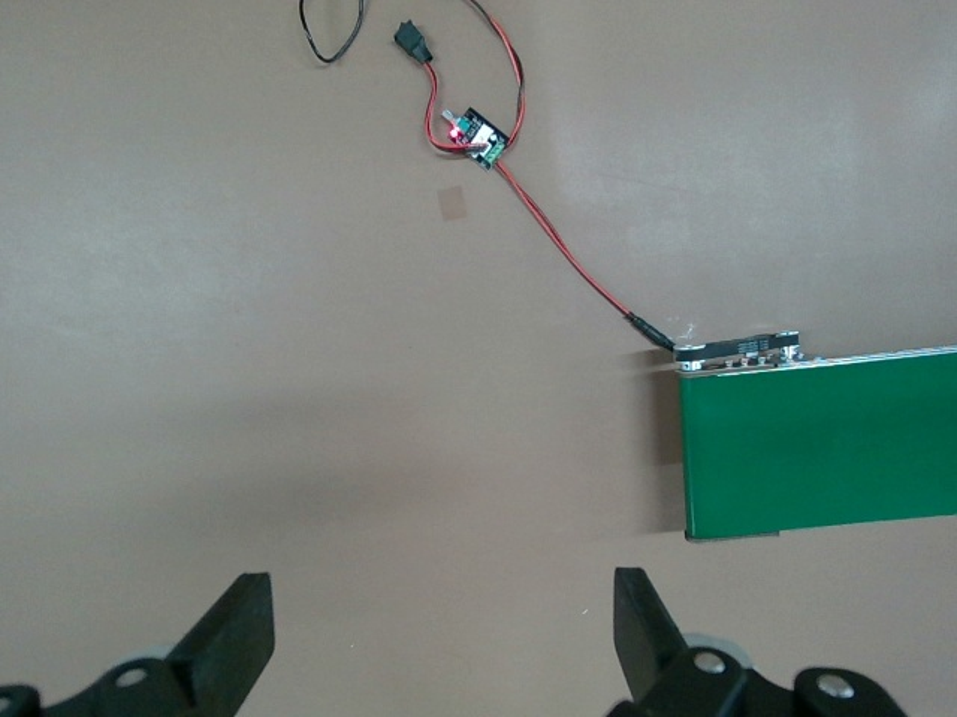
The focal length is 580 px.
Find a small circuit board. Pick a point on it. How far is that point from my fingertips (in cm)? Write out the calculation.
Where the fingertips would meet: pixel (446, 583), depth ≈ 16.4 cm
Small circuit board: pixel (470, 127), depth ≈ 53.4 cm
Forward = object depth − fingertip depth = 53.4 − 16.4 = 37.0 cm
Right of the fingertips ≈ -0.2 cm
Down from the fingertips ≈ -28.2 cm
Distance = √(forward² + right² + down²) = √(37.0² + (-0.2)² + (-28.2)²) = 46.5 cm
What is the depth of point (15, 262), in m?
0.56
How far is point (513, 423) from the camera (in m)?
0.58
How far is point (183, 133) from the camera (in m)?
0.54
